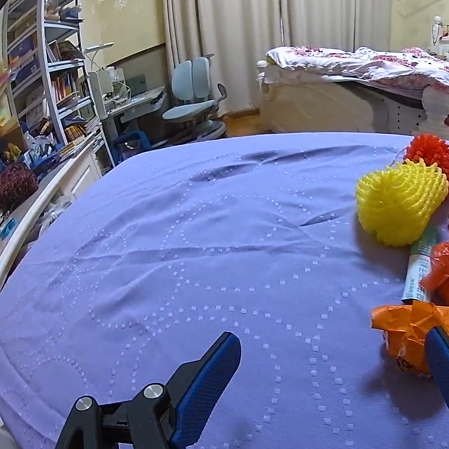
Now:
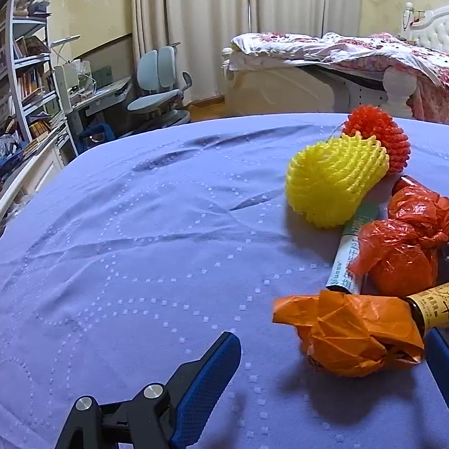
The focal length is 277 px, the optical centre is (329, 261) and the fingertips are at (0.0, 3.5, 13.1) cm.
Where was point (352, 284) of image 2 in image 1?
[424, 297]
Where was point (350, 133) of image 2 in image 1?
[413, 159]
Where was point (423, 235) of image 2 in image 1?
out of view
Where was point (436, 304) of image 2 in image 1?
out of view
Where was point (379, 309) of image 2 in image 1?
out of view
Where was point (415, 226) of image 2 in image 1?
out of view
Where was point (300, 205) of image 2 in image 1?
[372, 225]
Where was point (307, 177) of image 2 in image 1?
[382, 200]
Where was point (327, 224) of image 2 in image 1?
[396, 243]
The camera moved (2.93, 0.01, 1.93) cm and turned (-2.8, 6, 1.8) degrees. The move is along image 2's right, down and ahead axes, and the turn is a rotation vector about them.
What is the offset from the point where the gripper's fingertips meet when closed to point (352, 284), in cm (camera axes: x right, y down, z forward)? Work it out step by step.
In image 1: (424, 297)
Lens distortion: too large to triangulate
Depth by eye ≈ 15.0 cm
Right of the camera = (x − centre x) × depth / focal length = (352 − 329) × 15.0 / 277 = 1.2 cm
Down from the camera = (y − centre y) × depth / focal length = (284 − 261) × 15.0 / 277 = 1.2 cm
Offset = (right, down, depth) − fingertips = (1.2, 1.2, 15.0) − (0.0, 3.5, 13.1) = (1.2, -2.3, 1.9) cm
If I closed now, would that point be between the fingertips? no
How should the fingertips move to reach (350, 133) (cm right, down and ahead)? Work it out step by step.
In image 1: (413, 159)
Lens distortion: too large to triangulate
Depth by eye ≈ 20.6 cm
Right of the camera ≈ 1.6 cm
Down from the camera ≈ -10.3 cm
Offset = (right, down, depth) − fingertips = (1.6, -10.3, 20.6) − (0.0, 3.5, 13.1) = (1.6, -13.8, 7.5) cm
If I closed now, would that point be between the fingertips? no
